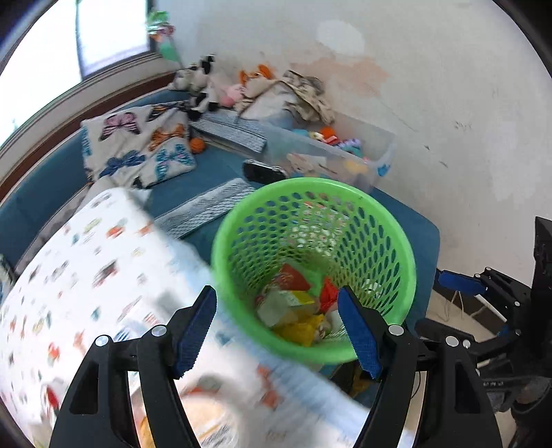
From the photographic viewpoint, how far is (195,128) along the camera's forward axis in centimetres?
99.8

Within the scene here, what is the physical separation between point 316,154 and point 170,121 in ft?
2.592

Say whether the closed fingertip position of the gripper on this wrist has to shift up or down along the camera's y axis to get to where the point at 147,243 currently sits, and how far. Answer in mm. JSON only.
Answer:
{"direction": "up", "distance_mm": 22}

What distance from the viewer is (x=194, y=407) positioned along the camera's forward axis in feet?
0.470

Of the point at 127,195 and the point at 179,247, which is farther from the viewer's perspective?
the point at 127,195

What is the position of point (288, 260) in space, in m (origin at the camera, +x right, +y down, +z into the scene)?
(0.027, 0.053, 0.441)

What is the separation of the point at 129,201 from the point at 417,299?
77.6 cm

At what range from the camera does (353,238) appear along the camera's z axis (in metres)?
0.372

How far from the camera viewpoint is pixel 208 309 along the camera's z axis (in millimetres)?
100

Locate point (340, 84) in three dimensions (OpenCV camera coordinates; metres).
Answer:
(0.254, -0.583, 0.644)

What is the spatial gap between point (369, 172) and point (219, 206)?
1.693ft

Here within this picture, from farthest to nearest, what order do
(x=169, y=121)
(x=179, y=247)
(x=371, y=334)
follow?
(x=169, y=121)
(x=179, y=247)
(x=371, y=334)

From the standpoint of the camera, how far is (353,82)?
605mm

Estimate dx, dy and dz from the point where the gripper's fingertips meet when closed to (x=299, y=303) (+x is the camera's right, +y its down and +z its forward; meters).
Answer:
(0.042, 0.080, 0.211)

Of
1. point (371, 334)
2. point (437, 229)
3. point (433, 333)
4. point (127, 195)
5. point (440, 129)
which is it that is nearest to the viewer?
point (371, 334)

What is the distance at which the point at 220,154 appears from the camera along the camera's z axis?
99.5 centimetres

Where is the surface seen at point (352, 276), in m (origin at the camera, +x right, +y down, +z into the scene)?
(0.155, 0.085, 0.402)

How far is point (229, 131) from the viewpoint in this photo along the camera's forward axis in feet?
2.930

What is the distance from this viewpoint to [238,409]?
14.6 cm

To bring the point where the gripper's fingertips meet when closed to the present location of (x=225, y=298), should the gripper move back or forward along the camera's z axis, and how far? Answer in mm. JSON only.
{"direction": "forward", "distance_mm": 85}

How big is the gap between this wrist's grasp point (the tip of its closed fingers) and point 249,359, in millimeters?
102

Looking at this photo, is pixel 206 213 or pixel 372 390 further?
pixel 206 213

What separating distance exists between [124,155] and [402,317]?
3.671 feet

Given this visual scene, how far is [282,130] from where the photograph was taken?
60.9 cm

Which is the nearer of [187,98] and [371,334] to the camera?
[371,334]

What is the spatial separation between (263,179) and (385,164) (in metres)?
0.447

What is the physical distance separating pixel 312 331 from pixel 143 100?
1.292 m
